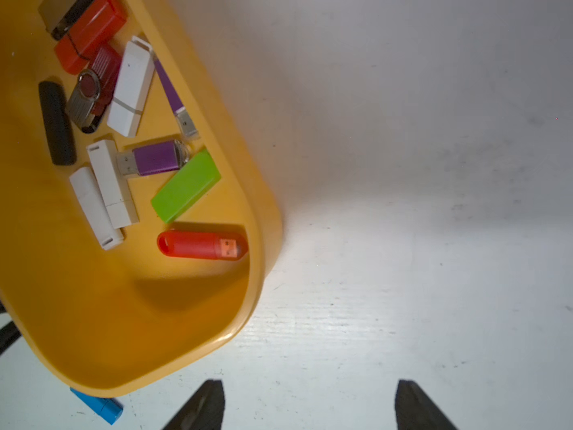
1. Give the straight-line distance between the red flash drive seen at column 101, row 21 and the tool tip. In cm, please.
~22.5 cm
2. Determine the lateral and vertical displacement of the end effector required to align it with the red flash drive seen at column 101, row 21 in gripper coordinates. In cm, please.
left 12.3 cm / up 12.6 cm
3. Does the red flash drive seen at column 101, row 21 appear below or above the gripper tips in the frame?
above
